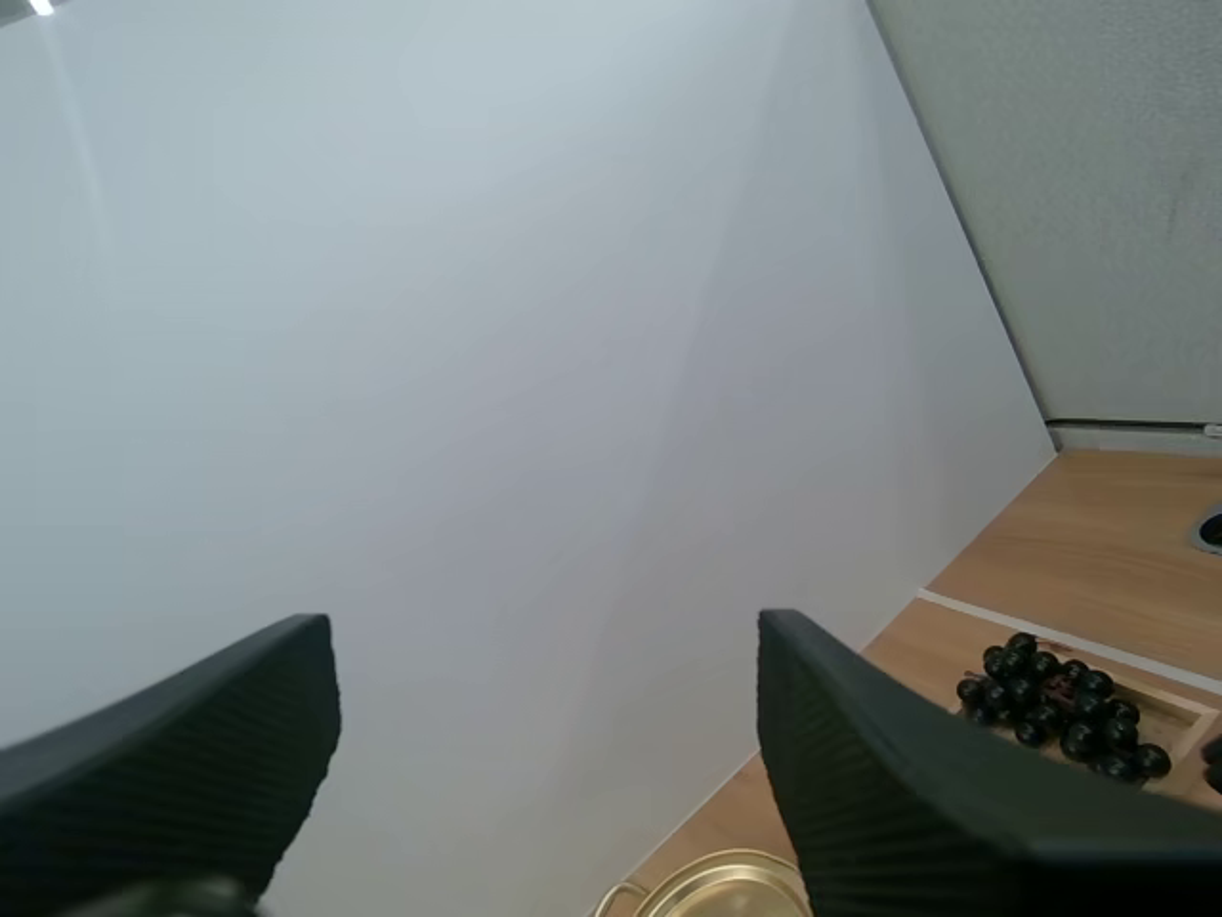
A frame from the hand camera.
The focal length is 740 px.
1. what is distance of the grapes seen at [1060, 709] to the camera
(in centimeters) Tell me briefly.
Estimated at 54.7 cm.
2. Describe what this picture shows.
A tilted view past two dark gripper fingers shows a large pale wall beside a wooden surface, with dark grapes in a wooden tray and part of a gold-coloured metal pan or dish.
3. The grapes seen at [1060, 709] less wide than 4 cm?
No.
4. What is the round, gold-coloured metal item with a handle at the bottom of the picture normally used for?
Cooking or serving food
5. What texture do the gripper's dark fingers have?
They are covered in fine parallel ridges.
